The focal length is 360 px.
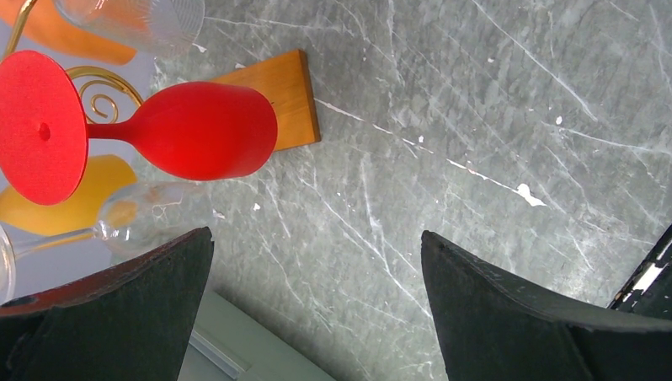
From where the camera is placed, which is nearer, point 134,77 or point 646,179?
point 646,179

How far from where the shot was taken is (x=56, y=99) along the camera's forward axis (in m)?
0.170

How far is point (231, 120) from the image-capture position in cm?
27.1

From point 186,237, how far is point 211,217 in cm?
47.8

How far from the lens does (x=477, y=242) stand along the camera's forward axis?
427mm

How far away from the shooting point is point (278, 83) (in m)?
0.481

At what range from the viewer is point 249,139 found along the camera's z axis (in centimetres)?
28.4

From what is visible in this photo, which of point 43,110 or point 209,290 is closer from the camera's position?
point 43,110

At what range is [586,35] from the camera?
36.2 cm

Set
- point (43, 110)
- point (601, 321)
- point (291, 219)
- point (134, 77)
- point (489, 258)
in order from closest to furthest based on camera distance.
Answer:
1. point (601, 321)
2. point (43, 110)
3. point (489, 258)
4. point (291, 219)
5. point (134, 77)

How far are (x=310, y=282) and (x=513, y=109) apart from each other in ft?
1.126

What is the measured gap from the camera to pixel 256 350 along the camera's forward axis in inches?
19.63

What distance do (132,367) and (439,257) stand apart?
0.315ft

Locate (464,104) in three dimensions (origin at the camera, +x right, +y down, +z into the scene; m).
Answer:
(0.145, -0.096, 0.413)

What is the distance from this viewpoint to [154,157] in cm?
24.4

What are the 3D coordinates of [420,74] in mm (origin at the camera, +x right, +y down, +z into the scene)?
(99, -135, 428)

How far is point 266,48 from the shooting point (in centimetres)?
50.4

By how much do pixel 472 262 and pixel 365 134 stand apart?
37.0 centimetres

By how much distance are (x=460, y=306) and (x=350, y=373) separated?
47.2cm

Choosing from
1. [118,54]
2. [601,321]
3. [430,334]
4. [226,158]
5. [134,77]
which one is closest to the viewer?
[601,321]

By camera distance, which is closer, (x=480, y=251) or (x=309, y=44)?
(x=480, y=251)

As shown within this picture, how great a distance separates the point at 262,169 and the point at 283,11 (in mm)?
216

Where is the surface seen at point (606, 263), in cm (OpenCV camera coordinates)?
(28.2, 7.6, 37.9)
